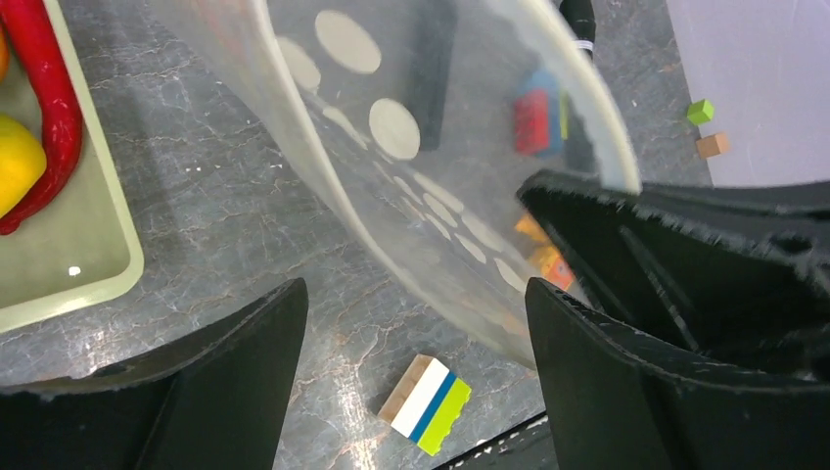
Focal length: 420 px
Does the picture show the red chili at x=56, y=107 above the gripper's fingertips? yes
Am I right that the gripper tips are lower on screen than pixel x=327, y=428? no
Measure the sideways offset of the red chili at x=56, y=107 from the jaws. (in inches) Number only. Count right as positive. -9
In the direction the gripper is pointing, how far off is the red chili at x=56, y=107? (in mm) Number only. 150
